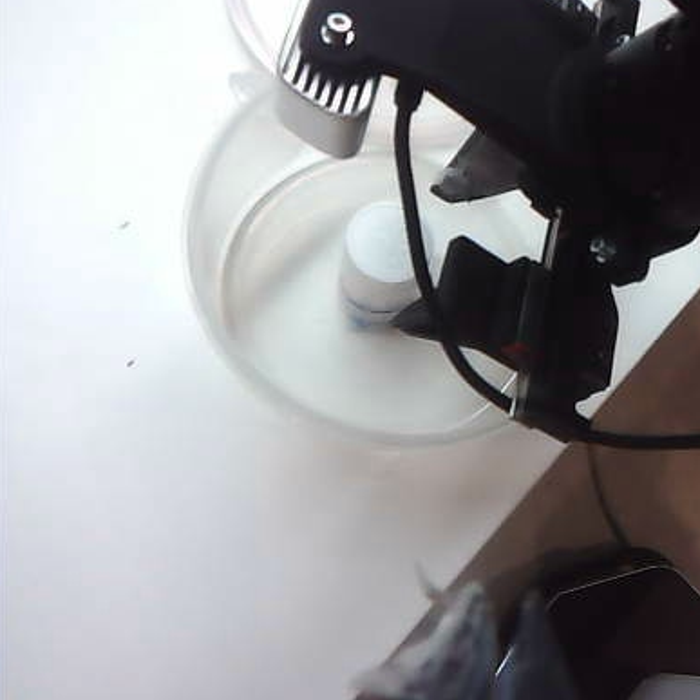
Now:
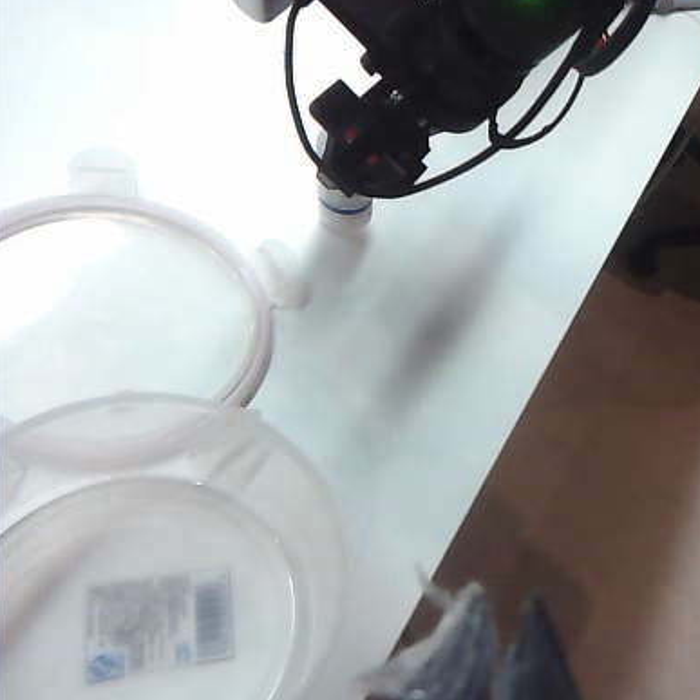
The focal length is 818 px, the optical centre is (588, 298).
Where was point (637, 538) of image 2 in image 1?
out of view
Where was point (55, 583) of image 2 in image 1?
[326, 241]
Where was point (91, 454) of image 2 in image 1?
[368, 129]
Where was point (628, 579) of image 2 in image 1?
out of view
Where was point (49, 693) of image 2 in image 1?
[311, 339]
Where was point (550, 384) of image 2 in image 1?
out of view
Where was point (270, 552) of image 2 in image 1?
hidden
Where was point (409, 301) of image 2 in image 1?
hidden
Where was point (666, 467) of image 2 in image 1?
out of view
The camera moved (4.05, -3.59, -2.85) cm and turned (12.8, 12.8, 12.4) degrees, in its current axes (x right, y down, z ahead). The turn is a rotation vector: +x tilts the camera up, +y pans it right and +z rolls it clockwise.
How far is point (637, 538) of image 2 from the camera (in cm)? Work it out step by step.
In image 1: out of view, so can't triangulate
Estimated depth ≈ 139.9 cm
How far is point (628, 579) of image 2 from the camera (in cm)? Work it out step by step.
In image 1: out of view, so can't triangulate
Estimated depth ≈ 134.9 cm
